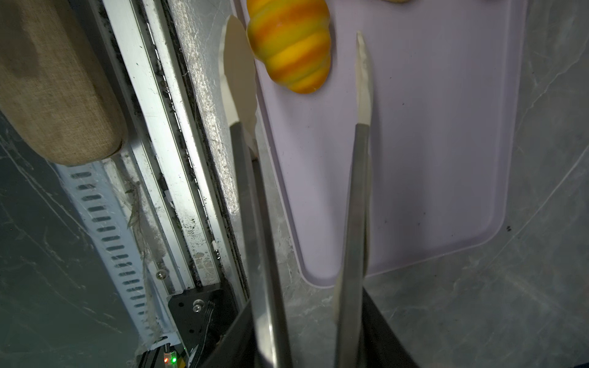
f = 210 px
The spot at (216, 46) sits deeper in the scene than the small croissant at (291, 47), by 34 millimetres.
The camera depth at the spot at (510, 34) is 212 millimetres.
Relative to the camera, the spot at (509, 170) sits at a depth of 259 millimetres.
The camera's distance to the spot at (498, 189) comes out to 265 millimetres.
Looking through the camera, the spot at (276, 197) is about 234 millimetres away.
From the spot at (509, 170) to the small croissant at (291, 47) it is 296 millimetres.
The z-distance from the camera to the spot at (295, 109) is 207 millimetres.
